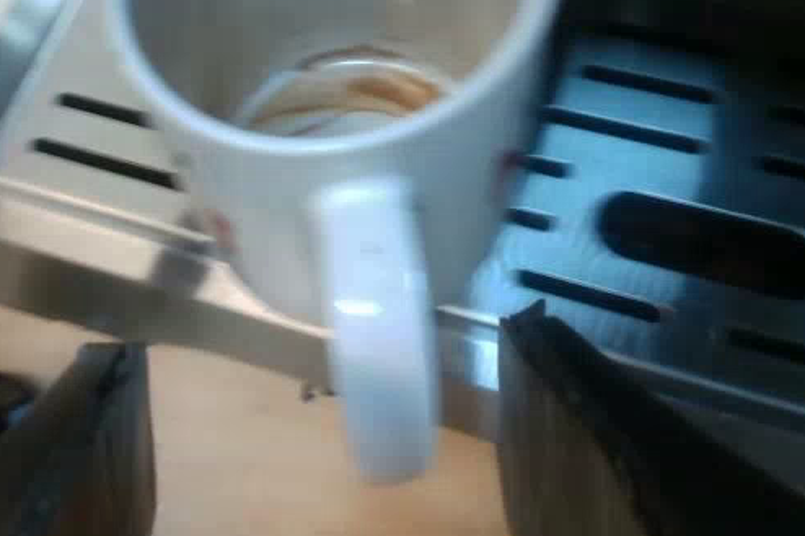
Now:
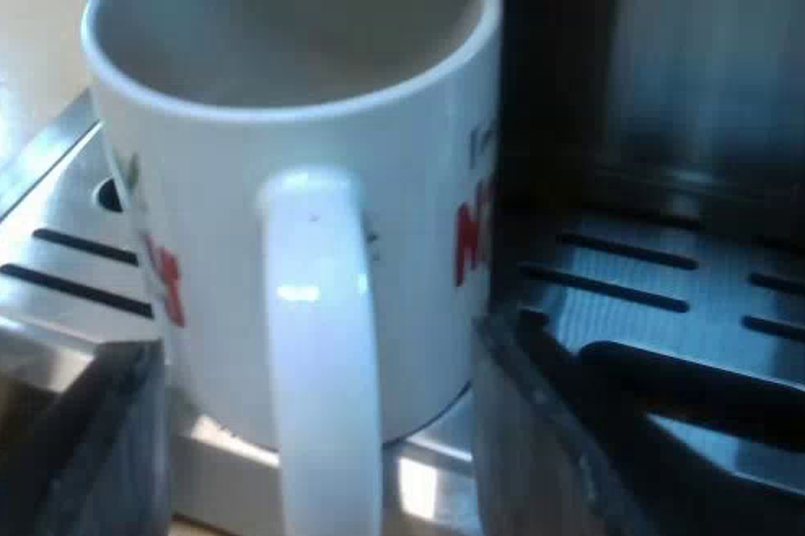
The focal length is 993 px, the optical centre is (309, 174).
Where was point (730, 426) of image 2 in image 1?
[735, 268]
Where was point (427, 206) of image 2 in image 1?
[469, 167]
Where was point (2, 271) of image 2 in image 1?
[36, 147]
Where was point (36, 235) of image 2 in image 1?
[56, 98]
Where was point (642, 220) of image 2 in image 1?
[660, 46]
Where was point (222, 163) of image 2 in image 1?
[274, 177]
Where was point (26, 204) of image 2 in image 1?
[39, 63]
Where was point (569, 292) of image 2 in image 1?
[588, 138]
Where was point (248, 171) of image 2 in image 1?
[300, 183]
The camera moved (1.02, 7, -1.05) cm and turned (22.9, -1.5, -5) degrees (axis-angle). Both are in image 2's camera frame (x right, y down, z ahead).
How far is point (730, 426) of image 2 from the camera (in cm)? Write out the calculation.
In image 1: (735, 268)
Lens distortion: small
Without the rotation = (735, 268) rotated by (-22.9, 1.5, 5) degrees = (799, 760)
Parallax in y = 760 - 426 = 334 px
Pixels from centre = 760 - 174 = 586 px
Depth = (focal length × move down - pixels from centre × move ahead) / parallax = (993 × 7 - 586 × (-1.05)) / 334 = (6951 - (-615.3)) / 334 = 7566.3 / 334 = 22.7 cm
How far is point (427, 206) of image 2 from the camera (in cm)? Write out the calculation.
In image 1: (469, 167)
Lens distortion: small
Without the rotation = (469, 167) rotated by (-22.9, 1.5, 5) degrees = (492, 603)
Parallax in y = 603 - 206 = 397 px
Pixels from centre = 603 - 174 = 429 px
Depth = (focal length × move down - pixels from centre × move ahead) / parallax = (993 × 7 - 429 × (-1.05)) / 397 = (6951 - (-450.45)) / 397 = 7401.45 / 397 = 18.6 cm
